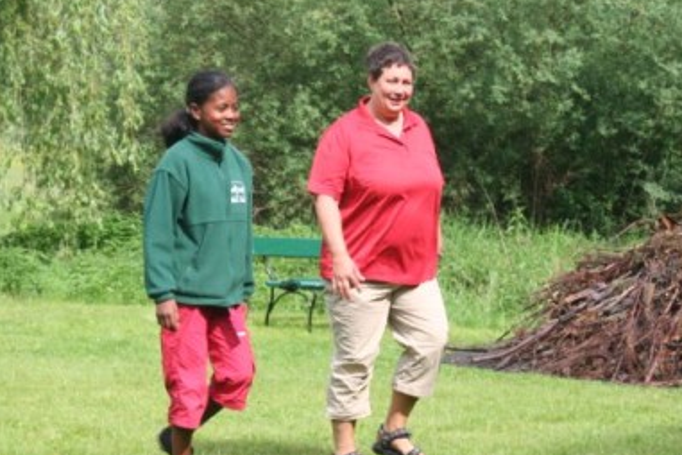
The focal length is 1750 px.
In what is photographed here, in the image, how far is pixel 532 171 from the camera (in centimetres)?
3179

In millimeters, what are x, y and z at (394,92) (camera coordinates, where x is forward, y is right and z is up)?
(7917, 242, 611)

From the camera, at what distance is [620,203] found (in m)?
32.4

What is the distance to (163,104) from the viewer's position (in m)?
31.0

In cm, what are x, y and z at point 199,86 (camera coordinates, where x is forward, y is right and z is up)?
(734, -59, 59)

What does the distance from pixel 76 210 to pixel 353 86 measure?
32.5 ft

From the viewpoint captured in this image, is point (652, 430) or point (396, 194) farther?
point (652, 430)

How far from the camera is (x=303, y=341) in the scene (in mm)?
14938

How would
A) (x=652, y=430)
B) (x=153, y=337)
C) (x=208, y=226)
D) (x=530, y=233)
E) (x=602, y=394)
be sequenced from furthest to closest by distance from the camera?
(x=530, y=233)
(x=153, y=337)
(x=602, y=394)
(x=652, y=430)
(x=208, y=226)

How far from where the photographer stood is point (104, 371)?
12267 millimetres

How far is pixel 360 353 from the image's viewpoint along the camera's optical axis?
8.05 metres

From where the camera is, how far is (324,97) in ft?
99.6

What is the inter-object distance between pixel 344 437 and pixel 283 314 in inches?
377

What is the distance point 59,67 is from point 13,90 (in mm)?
600

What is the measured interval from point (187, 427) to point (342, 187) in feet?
4.58

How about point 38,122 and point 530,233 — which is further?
point 530,233

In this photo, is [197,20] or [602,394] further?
[197,20]

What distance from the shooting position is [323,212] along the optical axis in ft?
25.7

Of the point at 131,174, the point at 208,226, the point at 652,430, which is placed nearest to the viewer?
the point at 208,226

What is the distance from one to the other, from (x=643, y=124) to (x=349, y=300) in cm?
2336

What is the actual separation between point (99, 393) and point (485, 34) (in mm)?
18699

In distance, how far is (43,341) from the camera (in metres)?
14.3

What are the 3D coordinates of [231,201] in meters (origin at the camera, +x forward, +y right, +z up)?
(7.44, -0.46, 0.11)
